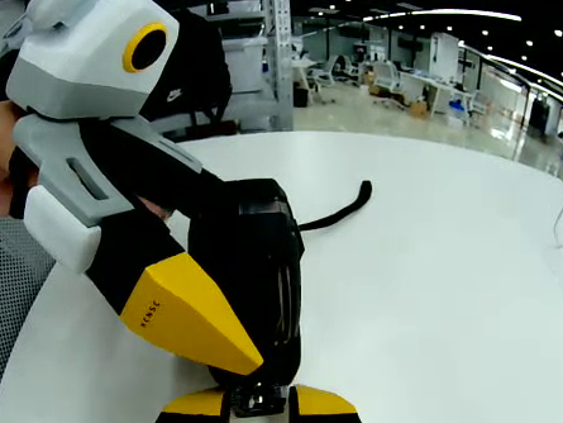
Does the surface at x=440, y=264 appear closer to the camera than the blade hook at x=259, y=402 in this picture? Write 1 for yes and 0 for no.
0
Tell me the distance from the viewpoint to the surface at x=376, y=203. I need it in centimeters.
Roughly 26.6 centimeters
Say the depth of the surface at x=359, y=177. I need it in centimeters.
Roughly 30.9 centimeters
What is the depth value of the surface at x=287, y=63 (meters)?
Roughly 0.795 meters
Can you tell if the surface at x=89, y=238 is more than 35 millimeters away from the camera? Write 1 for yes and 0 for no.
1
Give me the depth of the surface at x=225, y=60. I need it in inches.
Roughly 37.7 inches
